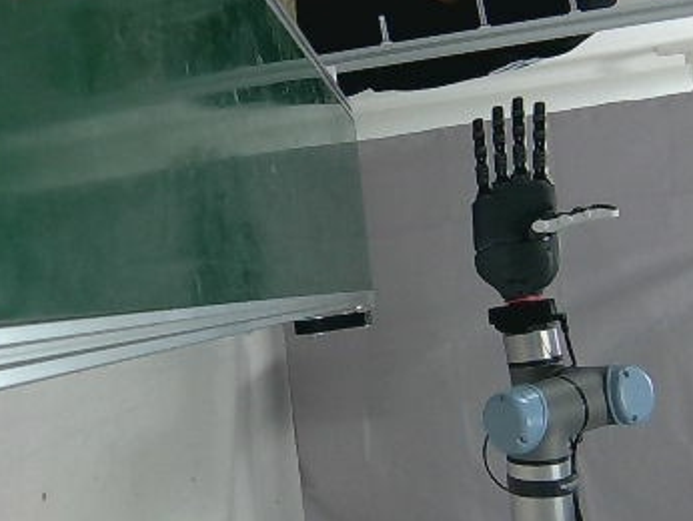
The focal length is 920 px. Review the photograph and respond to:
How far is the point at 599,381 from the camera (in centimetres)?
116.8

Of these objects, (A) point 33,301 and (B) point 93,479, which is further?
(B) point 93,479

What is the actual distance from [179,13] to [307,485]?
128.0 centimetres

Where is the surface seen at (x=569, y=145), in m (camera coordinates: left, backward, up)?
(-0.375, -1.603, 0.195)

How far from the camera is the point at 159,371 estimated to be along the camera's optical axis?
0.995 m

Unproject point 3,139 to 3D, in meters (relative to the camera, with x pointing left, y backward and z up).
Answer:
(0.106, -0.278, 0.037)

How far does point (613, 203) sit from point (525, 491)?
2.104 ft

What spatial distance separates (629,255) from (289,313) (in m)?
0.997

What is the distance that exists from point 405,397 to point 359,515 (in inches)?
8.98

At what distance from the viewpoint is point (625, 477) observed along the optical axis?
61.93 inches

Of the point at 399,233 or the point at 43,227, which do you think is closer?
the point at 43,227

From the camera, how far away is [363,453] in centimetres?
163.8

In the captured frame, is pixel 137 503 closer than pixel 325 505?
Yes

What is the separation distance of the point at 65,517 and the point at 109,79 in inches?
18.68

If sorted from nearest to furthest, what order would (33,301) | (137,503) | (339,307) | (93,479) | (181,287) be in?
(33,301)
(181,287)
(93,479)
(137,503)
(339,307)

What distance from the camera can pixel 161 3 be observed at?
1.525 feet

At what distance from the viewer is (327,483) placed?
1.649 m

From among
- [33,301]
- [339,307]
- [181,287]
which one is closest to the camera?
[33,301]

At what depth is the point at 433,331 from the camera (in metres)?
1.619

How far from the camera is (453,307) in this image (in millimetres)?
1615

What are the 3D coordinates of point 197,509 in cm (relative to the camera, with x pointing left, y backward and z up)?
(17.4, -106.5, -29.1)

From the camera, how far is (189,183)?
1.579 ft

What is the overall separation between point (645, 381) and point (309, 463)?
2.244 ft
